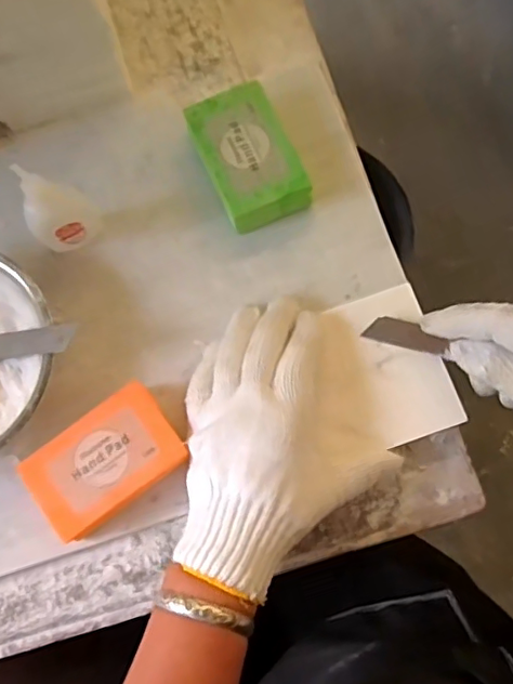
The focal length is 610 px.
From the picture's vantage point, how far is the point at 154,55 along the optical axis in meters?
0.500

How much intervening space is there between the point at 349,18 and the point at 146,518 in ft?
4.682

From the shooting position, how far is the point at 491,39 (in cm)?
151.5

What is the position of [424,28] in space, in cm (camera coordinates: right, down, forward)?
(39.4, -72.9, 145.8)

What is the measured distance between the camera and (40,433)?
16.11 inches

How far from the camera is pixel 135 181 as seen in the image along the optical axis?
46.6cm

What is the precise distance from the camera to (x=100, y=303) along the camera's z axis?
442 millimetres

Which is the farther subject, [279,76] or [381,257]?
[279,76]

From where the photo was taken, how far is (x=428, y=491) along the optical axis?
15.98 inches

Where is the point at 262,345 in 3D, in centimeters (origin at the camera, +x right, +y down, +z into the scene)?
(0.4, 0.3, 39.1)

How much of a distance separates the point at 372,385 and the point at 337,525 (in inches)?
3.77

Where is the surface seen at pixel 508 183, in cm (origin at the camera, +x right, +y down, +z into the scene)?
(56.1, -34.9, 137.1)

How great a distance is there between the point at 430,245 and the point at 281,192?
1.007 meters

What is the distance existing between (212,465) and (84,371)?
0.125 meters

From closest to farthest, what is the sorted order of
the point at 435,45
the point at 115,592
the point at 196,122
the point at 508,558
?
the point at 115,592, the point at 196,122, the point at 508,558, the point at 435,45

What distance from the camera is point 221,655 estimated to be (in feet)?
1.059

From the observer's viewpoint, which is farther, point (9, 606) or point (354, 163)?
point (354, 163)

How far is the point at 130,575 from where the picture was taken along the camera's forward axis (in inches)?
15.72

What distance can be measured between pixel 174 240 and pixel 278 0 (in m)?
0.227

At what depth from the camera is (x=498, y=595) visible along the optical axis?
1154 millimetres

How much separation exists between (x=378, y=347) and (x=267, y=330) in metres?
0.075

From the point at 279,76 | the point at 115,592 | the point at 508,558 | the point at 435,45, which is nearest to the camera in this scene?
the point at 115,592

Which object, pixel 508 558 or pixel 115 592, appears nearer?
pixel 115 592
